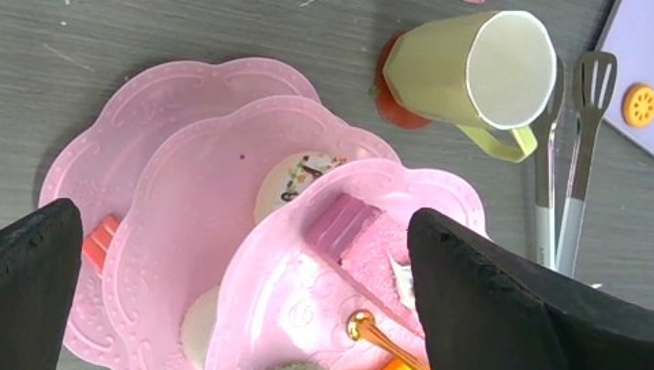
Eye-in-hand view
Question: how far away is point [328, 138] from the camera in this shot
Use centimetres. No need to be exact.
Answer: 36 centimetres

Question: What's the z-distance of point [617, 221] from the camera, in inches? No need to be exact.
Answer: 27 inches

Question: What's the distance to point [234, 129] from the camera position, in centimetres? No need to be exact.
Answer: 33 centimetres

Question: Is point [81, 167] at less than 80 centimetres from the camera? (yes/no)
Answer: yes

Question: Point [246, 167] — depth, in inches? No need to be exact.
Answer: 14 inches

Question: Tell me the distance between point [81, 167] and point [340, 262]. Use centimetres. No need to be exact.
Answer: 23 centimetres

